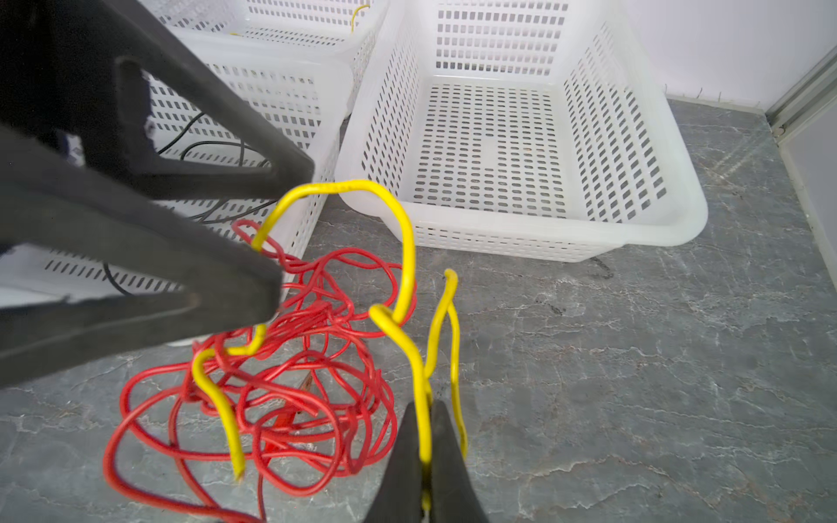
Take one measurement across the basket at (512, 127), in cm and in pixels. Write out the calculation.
Real size ≈ 26.3 cm
Edge pixels: (346, 130), (678, 130)
Apparent size = 678 - 346 = 332 px
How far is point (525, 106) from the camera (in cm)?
40.3
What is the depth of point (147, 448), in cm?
22.6
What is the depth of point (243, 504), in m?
0.21
